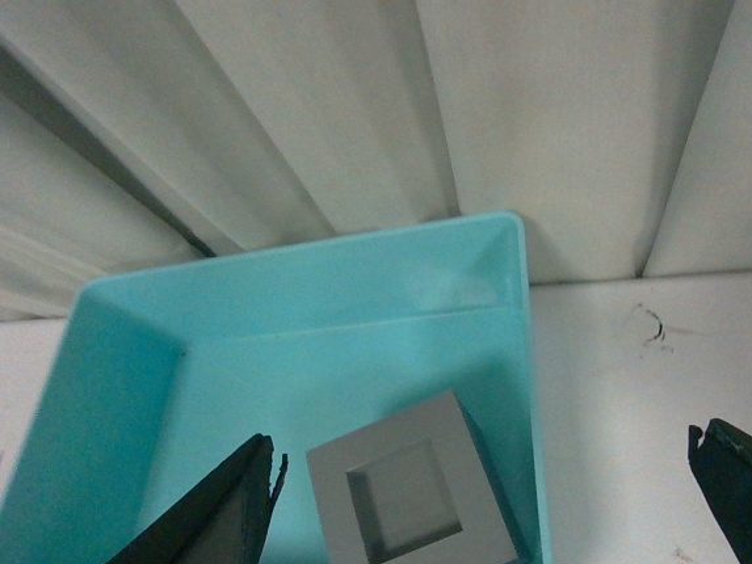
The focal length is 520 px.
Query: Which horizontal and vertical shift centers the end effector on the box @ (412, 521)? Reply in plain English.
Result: You point straight at the box @ (412, 521) after moving 1.3 cm to the left and 15.2 cm down.
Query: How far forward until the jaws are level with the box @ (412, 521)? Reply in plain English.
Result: Along the tool axis, the box @ (412, 521) sits beyond the tool tip by 10.3 cm.
